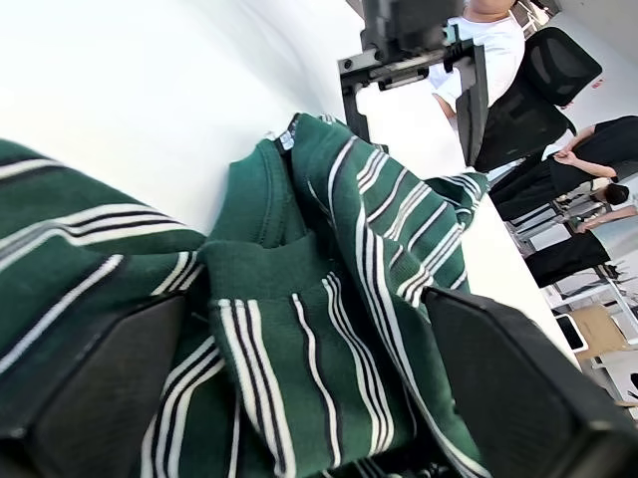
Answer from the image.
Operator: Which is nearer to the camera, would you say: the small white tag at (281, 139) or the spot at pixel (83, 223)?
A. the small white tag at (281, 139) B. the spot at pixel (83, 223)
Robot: B
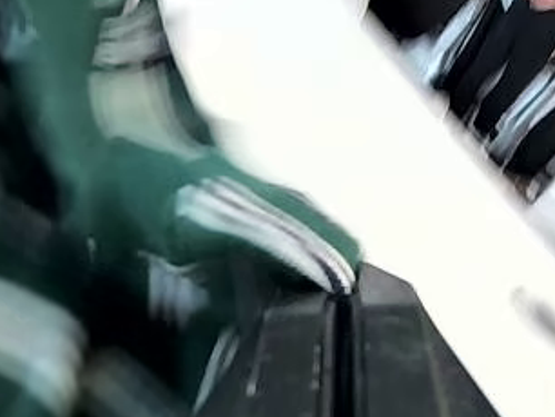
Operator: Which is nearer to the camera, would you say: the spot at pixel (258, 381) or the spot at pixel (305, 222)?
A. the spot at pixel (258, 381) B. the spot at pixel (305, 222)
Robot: A
